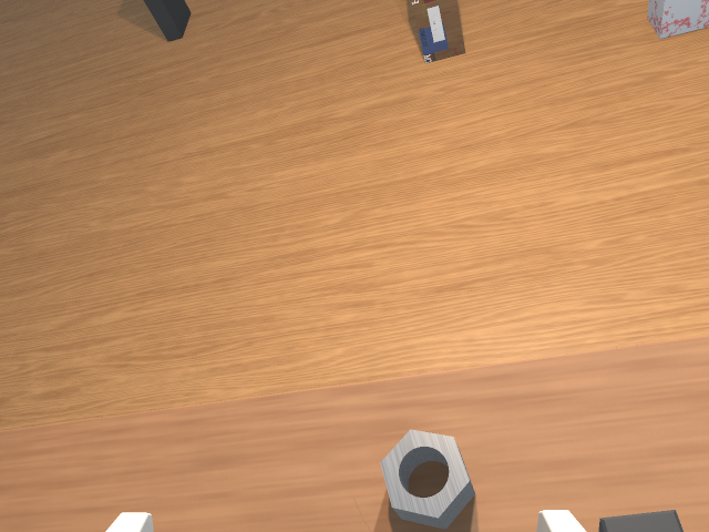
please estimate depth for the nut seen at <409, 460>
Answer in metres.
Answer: 0.29
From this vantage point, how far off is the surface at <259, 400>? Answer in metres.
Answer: 0.35
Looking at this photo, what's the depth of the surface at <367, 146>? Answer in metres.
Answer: 1.71
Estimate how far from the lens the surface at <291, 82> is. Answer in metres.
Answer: 2.05
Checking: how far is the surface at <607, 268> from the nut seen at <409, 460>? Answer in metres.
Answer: 1.08
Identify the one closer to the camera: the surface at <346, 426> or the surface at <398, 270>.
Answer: surface at <346, 426>
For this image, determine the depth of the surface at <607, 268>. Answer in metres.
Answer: 1.23
